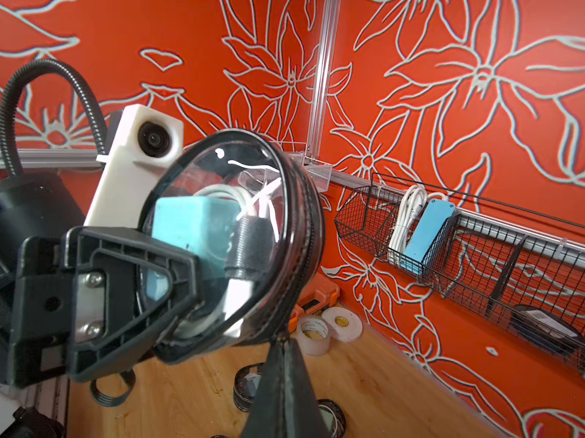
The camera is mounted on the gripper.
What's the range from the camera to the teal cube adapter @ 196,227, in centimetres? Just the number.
9.8

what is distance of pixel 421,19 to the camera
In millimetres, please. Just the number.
564

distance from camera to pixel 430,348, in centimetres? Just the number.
67.7

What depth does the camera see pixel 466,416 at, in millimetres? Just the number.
567

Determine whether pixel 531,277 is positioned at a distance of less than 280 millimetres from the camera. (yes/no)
no

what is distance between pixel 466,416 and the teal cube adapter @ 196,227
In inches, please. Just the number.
29.6

